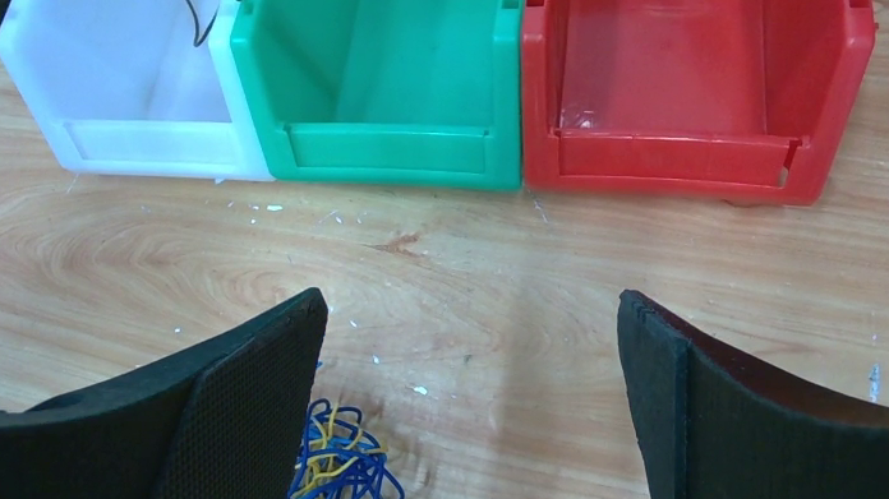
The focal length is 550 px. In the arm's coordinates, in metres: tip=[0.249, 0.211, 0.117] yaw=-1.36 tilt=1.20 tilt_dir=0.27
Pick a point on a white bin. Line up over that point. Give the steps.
White bin: at (114, 77)
Spot straight below the gripper: (521, 352)
Offset right in the image ~ -0.218 m
Offset up in the image ~ 0.148 m
Image right, in the arm's axes = (cos(yaw), sin(yaw)) = (cos(-1.36), sin(-1.36)) = (0.209, -0.978)
Image up, in the arm's axes = (-sin(yaw), cos(yaw)) = (0.978, 0.209)
Move = offset right * image right + offset up * image up = -0.218 * (0.209, -0.978) + 0.148 * (0.978, 0.209) = (0.099, 0.244) m
New position = tip + move = (0.249, 0.211) + (0.099, 0.244) = (0.348, 0.455) m
Distance to move = sqrt(0.099**2 + 0.244**2) = 0.263 m
Lined up to begin with (within 0.02 m)? 0.263 >= 0.02, so no
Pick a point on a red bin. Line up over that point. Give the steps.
Red bin: at (700, 29)
Spot straight below the gripper: (521, 352)
Offset right in the image ~ 0.096 m
Offset up in the image ~ 0.158 m
Image right, in the arm's axes = (cos(yaw), sin(yaw)) = (cos(-1.36), sin(-1.36)) = (0.209, -0.978)
Image up, in the arm's axes = (-sin(yaw), cos(yaw)) = (0.978, 0.209)
Move = offset right * image right + offset up * image up = 0.096 * (0.209, -0.978) + 0.158 * (0.978, 0.209) = (0.175, -0.061) m
New position = tip + move = (0.249, 0.211) + (0.175, -0.061) = (0.424, 0.150) m
Distance to move = sqrt(0.175**2 + (-0.061)**2) = 0.185 m
Lined up to begin with (within 0.02 m)? 0.185 >= 0.02, so no
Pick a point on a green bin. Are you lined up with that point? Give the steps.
Green bin: at (377, 33)
Spot straight below the gripper: (521, 352)
Offset right in the image ~ -0.077 m
Offset up in the image ~ 0.177 m
Image right, in the arm's axes = (cos(yaw), sin(yaw)) = (cos(-1.36), sin(-1.36)) = (0.209, -0.978)
Image up, in the arm's axes = (-sin(yaw), cos(yaw)) = (0.978, 0.209)
Move = offset right * image right + offset up * image up = -0.077 * (0.209, -0.978) + 0.177 * (0.978, 0.209) = (0.157, 0.112) m
New position = tip + move = (0.249, 0.211) + (0.157, 0.112) = (0.406, 0.323) m
Distance to move = sqrt(0.157**2 + 0.112**2) = 0.193 m
Lined up (within 0.02 m)? 0.193 >= 0.02, so no
